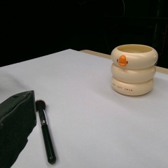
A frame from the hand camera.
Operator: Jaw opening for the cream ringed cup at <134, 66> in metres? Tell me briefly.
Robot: 0.096 m, roughly.
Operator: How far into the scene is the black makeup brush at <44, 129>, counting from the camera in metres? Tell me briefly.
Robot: The camera is 0.252 m from the black makeup brush at <44, 129>.
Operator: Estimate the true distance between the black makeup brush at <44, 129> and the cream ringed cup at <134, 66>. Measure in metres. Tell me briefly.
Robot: approx 0.207 m
